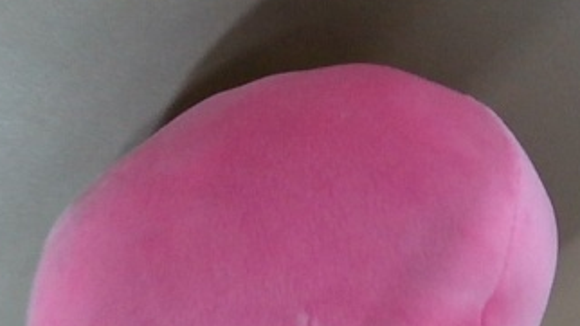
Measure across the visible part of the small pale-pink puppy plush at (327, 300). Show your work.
Real size ≈ 15.2 cm
Edges: (30, 313), (548, 291)
Apparent size = √((548 − 30)² + (313 − 291)²) = 518 px
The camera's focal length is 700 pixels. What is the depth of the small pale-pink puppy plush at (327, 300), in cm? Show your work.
Depth = focal length × real size ÷ apparent size = 700 × 15.2 ÷ 518 = 20.5 cm
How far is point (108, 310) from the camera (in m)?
0.186
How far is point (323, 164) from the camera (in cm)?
19.5
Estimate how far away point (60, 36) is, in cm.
23.8
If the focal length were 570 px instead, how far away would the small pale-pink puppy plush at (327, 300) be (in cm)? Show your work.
Depth = focal length × real size ÷ apparent size = 570 × 15.2 ÷ 518 = 16.7 cm
